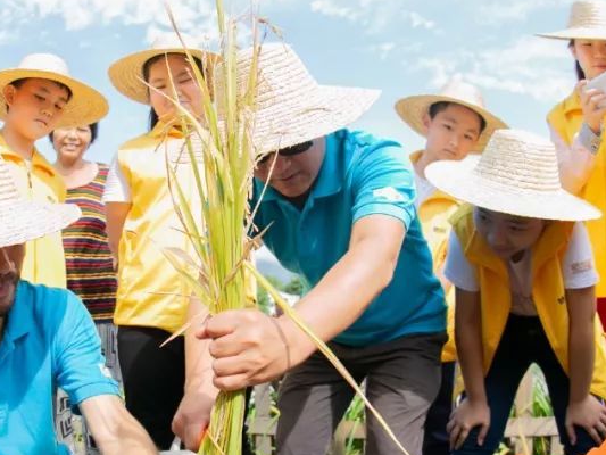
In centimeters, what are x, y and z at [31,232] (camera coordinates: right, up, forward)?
(-56, -1, 176)

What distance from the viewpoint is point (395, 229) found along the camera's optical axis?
1956 millimetres

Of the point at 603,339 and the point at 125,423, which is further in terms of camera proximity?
the point at 603,339

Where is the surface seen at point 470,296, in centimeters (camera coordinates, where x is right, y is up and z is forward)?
(51, -21, 281)

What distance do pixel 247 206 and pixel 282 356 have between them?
0.82 feet

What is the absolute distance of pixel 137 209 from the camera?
10.6 ft

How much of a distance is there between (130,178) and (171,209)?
280 millimetres

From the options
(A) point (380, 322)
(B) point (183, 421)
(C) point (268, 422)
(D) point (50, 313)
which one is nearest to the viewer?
(B) point (183, 421)

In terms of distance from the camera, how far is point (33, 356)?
6.49 feet

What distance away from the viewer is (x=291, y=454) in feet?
7.59

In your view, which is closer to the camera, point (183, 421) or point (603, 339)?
point (183, 421)

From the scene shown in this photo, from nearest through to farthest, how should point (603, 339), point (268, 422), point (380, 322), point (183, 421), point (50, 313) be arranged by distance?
point (183, 421), point (50, 313), point (380, 322), point (603, 339), point (268, 422)

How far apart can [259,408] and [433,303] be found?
3.80 m

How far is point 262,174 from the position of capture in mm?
2127

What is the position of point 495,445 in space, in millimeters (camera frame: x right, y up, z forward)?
(616, -707, 2927)

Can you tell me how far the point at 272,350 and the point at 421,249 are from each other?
119 cm

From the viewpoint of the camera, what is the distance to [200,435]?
1.64 meters

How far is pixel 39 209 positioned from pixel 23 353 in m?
0.34

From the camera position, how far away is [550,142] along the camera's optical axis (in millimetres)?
2379

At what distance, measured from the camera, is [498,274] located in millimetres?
2745

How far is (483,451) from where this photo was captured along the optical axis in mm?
2933

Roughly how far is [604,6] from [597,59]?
0.91 feet

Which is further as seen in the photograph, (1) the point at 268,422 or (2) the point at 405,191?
(1) the point at 268,422
